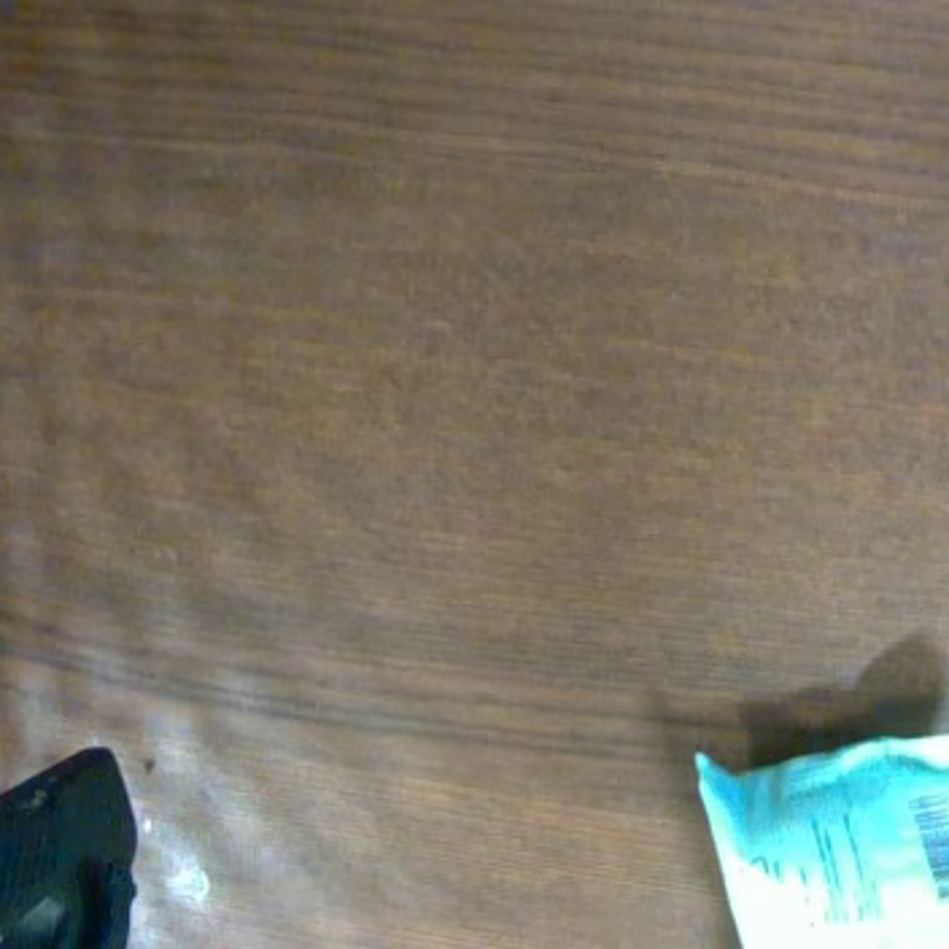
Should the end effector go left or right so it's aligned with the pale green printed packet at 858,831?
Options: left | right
right
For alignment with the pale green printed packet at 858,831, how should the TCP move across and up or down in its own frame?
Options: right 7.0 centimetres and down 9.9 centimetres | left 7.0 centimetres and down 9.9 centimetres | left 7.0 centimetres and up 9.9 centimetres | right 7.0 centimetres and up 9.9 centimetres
right 7.0 centimetres and down 9.9 centimetres
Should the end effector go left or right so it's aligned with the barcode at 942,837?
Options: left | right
right
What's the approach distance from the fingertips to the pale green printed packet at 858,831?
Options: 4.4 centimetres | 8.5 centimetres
8.5 centimetres
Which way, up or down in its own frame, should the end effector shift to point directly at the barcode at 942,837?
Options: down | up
down
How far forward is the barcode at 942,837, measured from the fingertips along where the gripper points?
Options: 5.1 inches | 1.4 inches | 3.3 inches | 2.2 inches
3.3 inches
